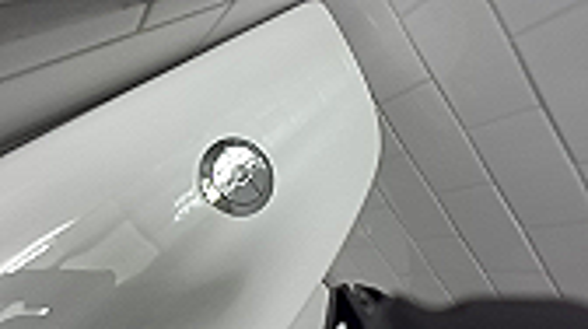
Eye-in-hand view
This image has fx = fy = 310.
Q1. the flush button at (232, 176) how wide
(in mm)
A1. 54 millimetres

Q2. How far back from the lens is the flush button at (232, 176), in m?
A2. 0.226 metres

